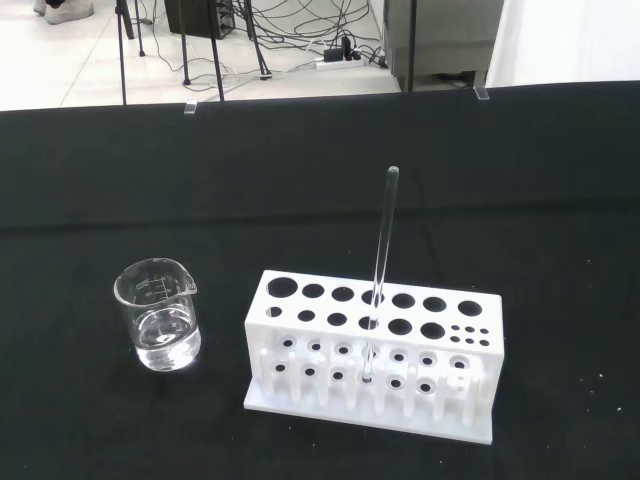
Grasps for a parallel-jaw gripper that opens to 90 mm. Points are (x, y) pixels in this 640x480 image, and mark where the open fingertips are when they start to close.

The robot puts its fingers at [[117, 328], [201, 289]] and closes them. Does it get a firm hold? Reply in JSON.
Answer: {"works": true}

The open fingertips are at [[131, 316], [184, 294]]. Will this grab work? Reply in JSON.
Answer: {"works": false, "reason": "too_narrow"}

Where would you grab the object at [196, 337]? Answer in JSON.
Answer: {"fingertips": [[111, 316], [204, 288]]}

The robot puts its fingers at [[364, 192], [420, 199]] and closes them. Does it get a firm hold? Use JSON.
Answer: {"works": true}

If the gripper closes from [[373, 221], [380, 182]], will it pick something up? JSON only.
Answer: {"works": true}

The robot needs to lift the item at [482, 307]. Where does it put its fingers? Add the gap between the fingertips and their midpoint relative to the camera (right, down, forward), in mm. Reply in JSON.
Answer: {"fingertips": [[375, 212], [379, 190]], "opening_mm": 28, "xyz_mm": [42, -30, 464]}

